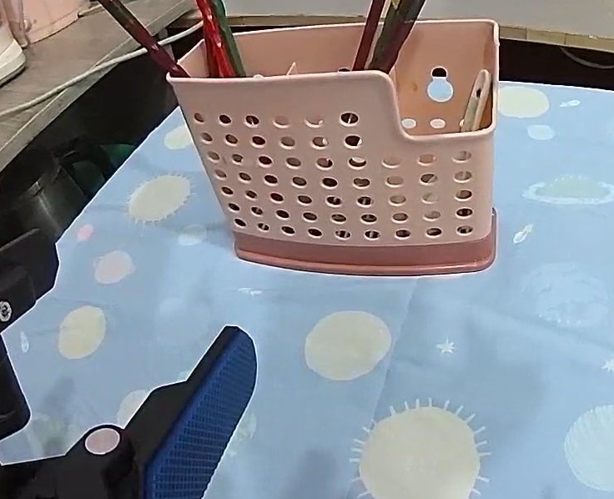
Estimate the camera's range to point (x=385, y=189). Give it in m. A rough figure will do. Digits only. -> 0.29
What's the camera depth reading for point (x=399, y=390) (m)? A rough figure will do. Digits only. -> 0.28
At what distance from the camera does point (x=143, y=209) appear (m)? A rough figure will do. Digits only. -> 0.45
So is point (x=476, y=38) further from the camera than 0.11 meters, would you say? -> yes
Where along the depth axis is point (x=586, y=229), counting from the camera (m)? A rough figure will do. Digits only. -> 0.32
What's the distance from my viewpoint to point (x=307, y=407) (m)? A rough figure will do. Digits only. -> 0.29
